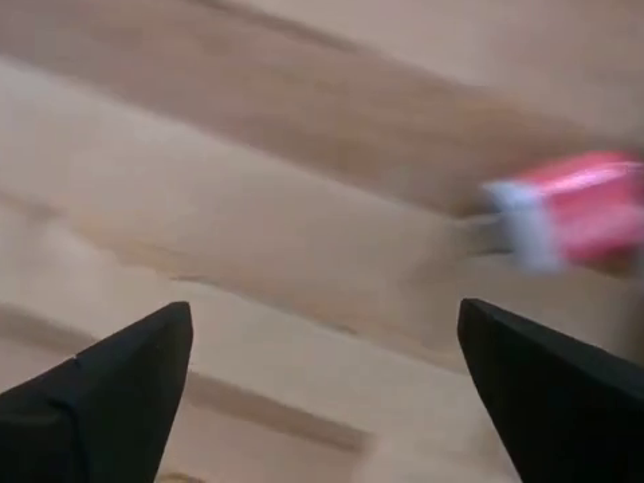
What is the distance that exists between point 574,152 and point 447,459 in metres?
0.126

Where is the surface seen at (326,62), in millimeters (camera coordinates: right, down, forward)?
(1, -62, 151)

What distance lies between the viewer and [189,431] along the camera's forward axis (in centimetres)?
17.3

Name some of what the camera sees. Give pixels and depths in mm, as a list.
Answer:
- red block (581, 208): 133 mm

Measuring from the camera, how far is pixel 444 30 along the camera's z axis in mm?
150

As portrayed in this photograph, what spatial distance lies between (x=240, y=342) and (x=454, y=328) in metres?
0.082

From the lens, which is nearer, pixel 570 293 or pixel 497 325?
pixel 497 325

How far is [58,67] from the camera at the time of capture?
149 millimetres

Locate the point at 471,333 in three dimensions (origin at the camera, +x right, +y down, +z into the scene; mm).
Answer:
(35, 21, 103)

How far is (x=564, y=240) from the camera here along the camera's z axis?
0.135 meters

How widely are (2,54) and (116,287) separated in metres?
0.094

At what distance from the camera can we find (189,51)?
0.149 m

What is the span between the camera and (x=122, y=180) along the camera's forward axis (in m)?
0.156

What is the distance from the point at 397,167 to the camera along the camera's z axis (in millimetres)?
157

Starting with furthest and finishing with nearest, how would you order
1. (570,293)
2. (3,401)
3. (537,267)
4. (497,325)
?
(570,293), (537,267), (497,325), (3,401)

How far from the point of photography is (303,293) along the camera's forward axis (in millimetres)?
164

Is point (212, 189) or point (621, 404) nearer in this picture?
point (621, 404)

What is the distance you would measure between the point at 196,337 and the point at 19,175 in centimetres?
9.1
